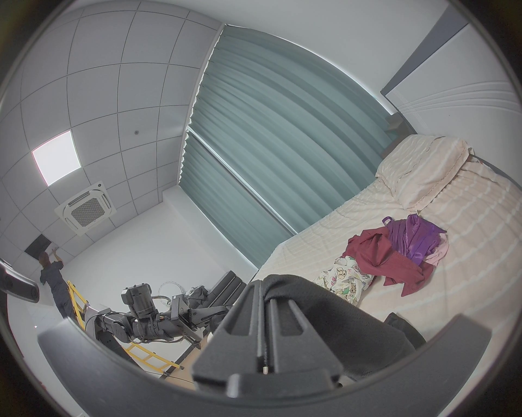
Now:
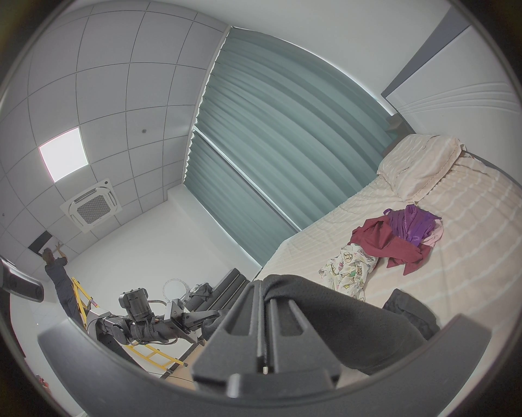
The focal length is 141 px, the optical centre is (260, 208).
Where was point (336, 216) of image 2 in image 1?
[332, 221]
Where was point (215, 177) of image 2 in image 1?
[209, 179]
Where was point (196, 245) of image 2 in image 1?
[191, 247]
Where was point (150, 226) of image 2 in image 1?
[145, 228]
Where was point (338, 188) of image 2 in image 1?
[335, 191]
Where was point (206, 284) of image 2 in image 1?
[202, 287]
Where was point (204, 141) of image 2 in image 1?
[198, 142]
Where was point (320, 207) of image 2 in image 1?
[317, 210]
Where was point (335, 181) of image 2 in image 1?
[332, 184]
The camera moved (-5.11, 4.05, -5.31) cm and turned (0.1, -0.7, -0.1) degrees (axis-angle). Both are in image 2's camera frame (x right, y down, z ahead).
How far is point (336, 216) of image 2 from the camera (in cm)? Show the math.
In image 1: (332, 221)
Lens distortion: too large to triangulate
Estimated depth ≈ 116.3 cm
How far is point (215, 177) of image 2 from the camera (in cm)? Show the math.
In image 1: (209, 179)
Lens distortion: small
Without the rotation = (209, 179) rotated by (-0.1, 0.7, 0.1) degrees = (211, 179)
Disparity in x = 211 - 215 = -4 px, too small to triangulate
Estimated depth ≈ 257.1 cm
